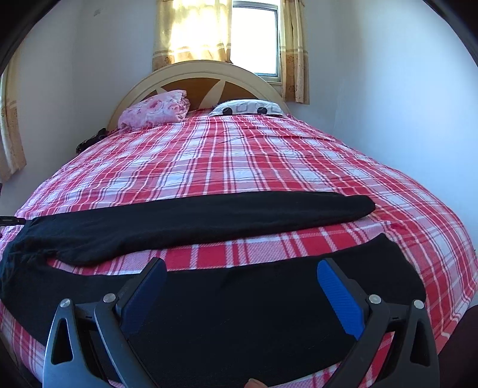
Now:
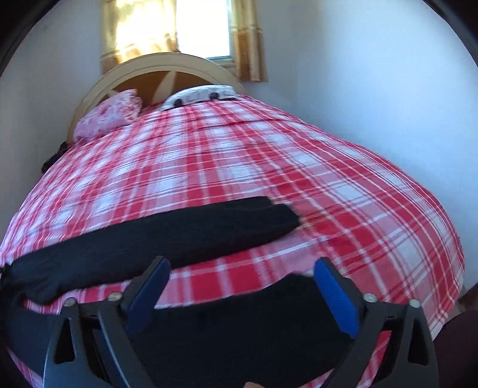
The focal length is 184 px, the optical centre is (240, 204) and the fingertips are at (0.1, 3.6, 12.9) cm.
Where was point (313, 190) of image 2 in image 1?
[370, 195]
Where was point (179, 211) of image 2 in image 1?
[266, 193]
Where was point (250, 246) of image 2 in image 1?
[327, 223]
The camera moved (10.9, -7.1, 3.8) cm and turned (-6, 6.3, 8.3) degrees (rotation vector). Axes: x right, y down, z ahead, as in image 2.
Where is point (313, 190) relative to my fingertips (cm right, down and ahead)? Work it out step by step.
In image 1: (370, 195)
Lens distortion: too large to triangulate
Depth by eye ≈ 32.3 cm
Right of the camera ≈ 13.6 cm
Down from the camera ≈ -2.6 cm
From the fingertips = (right, down, depth) - fingertips = (13.6, -2.6, 32.3) - (0.1, 3.6, 12.9) = (13.5, -6.2, 19.4) cm
Would closing now pinch that exact spot? no
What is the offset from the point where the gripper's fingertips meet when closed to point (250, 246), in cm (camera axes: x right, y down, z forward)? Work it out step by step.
In image 1: (327, 223)
Lens distortion: too large to triangulate
Depth by eye ≈ 22.2 cm
Right of the camera ≈ 1.3 cm
Down from the camera ≈ 5.2 cm
From the fingertips = (right, down, depth) - fingertips = (1.3, 5.2, 22.2) - (0.1, 3.6, 12.9) = (1.2, 1.6, 9.3) cm
Would closing now pinch that exact spot? no
